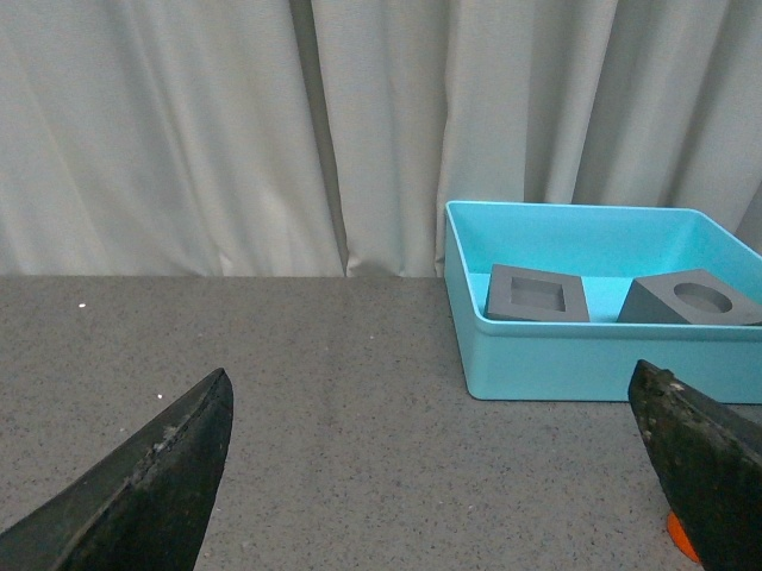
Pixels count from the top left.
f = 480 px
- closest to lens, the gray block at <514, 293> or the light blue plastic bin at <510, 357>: The light blue plastic bin.
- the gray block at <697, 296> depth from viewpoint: 18.8 inches.
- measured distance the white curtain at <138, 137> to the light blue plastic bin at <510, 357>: 17.9 inches.
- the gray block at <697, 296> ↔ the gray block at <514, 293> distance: 7.4 inches.
